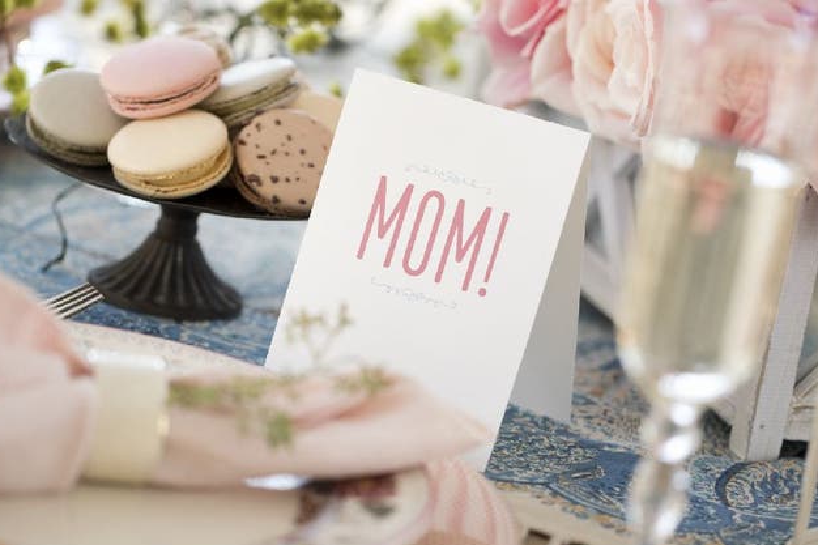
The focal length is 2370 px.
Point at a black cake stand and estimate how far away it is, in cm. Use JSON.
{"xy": [162, 250], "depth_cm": 116.3}
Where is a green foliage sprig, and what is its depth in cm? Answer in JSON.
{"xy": [286, 386], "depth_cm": 83.3}
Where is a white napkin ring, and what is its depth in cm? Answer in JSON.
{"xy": [128, 416], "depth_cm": 79.8}
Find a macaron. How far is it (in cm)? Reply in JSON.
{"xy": [171, 154], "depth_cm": 107.6}
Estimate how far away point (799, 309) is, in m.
1.065
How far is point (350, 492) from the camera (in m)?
0.817
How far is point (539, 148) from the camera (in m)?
0.997
